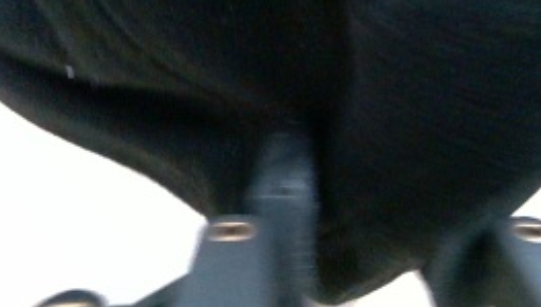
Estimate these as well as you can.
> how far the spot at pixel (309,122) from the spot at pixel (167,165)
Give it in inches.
1.3 inches
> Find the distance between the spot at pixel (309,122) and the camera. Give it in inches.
3.3 inches
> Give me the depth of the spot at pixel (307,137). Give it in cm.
8.5 centimeters
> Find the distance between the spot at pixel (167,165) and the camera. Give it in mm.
98 millimeters
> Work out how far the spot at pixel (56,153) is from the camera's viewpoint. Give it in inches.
13.6 inches
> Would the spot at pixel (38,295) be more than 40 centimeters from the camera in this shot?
no
